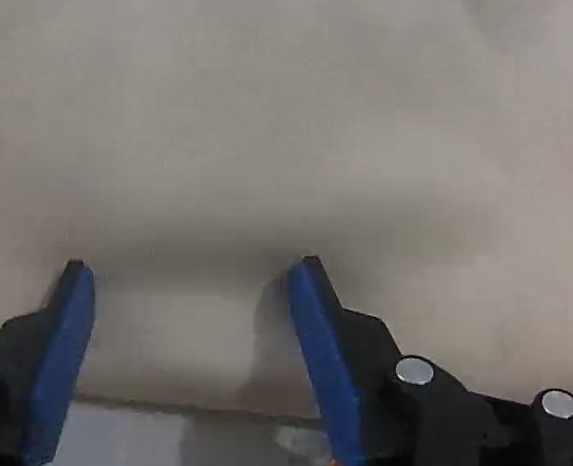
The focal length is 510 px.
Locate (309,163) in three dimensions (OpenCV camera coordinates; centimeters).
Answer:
(0.6, -1.7, 12.9)

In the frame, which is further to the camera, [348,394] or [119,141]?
[119,141]

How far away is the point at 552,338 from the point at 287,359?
6.8 cm

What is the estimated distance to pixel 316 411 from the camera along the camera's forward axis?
0.392 feet

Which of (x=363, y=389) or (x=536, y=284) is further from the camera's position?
(x=536, y=284)

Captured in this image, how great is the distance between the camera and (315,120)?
0.439 ft

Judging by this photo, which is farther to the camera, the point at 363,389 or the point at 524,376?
the point at 524,376

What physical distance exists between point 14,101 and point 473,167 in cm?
12.6

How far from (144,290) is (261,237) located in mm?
30

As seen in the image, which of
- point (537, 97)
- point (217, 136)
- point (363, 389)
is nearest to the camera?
point (363, 389)

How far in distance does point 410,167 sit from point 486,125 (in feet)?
0.109

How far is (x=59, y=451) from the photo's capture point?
0.112 meters

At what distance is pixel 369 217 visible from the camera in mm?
127

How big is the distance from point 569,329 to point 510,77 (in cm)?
8.5

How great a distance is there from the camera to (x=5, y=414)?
65 mm

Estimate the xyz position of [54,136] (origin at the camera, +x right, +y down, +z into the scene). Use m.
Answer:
(-0.057, -0.023, 0.116)

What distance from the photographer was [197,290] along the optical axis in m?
0.115

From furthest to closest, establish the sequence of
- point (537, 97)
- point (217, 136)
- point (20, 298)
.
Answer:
point (537, 97) → point (217, 136) → point (20, 298)

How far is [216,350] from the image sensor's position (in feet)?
0.370

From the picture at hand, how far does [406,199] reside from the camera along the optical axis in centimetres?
13.1

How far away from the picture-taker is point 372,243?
0.125m

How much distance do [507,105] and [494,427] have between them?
10.9 cm

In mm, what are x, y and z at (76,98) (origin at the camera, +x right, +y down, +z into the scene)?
(-53, -34, 120)
